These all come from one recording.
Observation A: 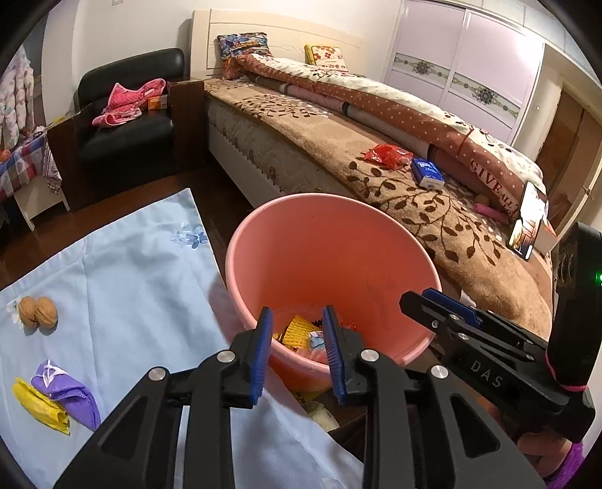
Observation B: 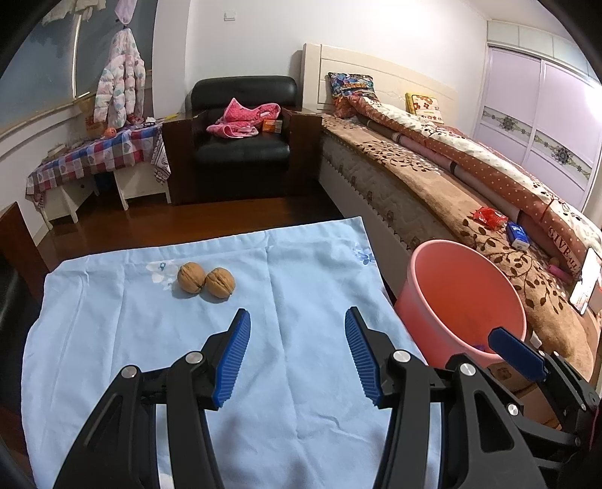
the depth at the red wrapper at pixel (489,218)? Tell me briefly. The red wrapper at pixel (489,218) sits about 17.1 in away.
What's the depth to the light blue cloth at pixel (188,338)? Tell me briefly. Around 8.7 in.
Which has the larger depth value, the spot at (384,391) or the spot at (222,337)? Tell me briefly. I think the spot at (222,337).
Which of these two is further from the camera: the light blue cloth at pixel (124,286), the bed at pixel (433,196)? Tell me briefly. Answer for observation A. I'd go with the bed.
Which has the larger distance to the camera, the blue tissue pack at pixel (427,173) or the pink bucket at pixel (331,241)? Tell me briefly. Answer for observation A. The blue tissue pack is further away.
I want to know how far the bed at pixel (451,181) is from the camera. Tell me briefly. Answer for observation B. Roughly 25.4 in.
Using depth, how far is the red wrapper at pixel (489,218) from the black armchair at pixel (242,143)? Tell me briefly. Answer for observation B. They're about 49.2 in apart.
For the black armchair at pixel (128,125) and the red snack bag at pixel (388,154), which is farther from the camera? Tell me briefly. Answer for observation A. Probably the black armchair.
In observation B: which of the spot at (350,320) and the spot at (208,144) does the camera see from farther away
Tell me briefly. That's the spot at (208,144).
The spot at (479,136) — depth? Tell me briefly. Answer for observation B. 78.5 in, roughly.
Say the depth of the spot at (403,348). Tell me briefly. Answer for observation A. Around 8.0 in.
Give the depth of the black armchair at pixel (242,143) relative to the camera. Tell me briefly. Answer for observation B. Looks like 47.6 in.
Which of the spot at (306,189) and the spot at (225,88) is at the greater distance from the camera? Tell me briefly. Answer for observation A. It's the spot at (225,88).
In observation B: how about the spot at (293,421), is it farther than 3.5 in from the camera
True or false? true
